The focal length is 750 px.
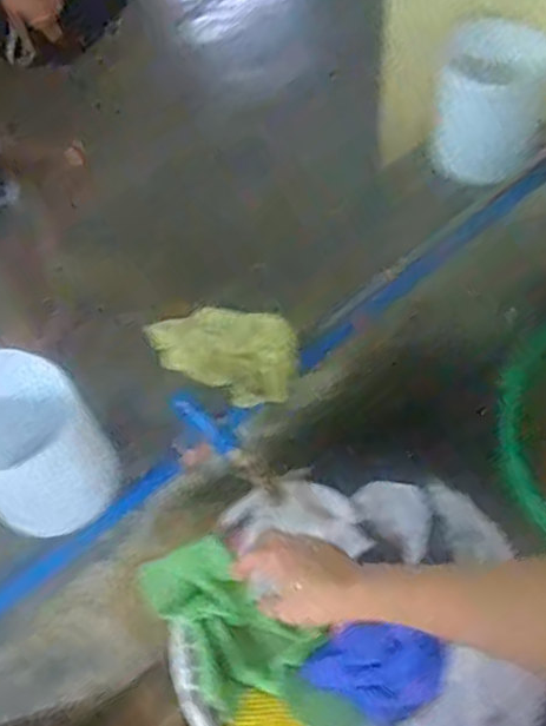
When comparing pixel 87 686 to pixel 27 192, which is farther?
pixel 27 192

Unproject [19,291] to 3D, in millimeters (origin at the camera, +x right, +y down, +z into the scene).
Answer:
(-578, -154, 1790)

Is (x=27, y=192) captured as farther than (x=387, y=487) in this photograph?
Yes

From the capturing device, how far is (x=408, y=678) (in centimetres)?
80.2

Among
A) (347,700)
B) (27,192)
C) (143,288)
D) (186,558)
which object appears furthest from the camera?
(143,288)

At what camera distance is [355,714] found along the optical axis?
80.2 cm

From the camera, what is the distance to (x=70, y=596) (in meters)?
1.084

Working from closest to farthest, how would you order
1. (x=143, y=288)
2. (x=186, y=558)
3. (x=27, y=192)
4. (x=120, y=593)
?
1. (x=186, y=558)
2. (x=120, y=593)
3. (x=27, y=192)
4. (x=143, y=288)

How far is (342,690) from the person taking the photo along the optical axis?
0.814 meters

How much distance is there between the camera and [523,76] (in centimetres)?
109.4

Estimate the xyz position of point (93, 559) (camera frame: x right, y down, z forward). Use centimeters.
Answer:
(-25.9, 28.5, 106.7)

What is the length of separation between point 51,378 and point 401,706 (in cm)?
53.3

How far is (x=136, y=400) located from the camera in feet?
6.356

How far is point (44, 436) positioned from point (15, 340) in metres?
1.083

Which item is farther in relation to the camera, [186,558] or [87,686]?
[87,686]

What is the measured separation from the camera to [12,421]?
2.704 ft

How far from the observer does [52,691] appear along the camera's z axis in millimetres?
1147

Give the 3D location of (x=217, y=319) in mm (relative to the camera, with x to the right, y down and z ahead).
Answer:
(-73, -53, 1013)

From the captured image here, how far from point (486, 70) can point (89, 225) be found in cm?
104.8

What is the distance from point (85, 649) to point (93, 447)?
461 mm

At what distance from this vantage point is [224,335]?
998 mm

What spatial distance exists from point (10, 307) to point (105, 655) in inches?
37.22

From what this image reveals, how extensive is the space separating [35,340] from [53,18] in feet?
2.592
